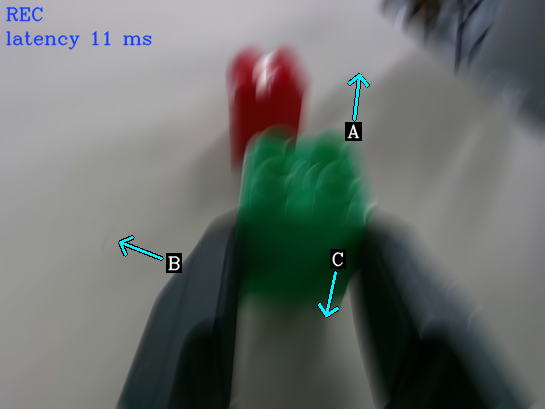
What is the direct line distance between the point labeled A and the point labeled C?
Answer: 18.7 centimeters
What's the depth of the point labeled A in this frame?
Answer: 23.0 centimeters
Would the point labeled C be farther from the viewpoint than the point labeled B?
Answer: No
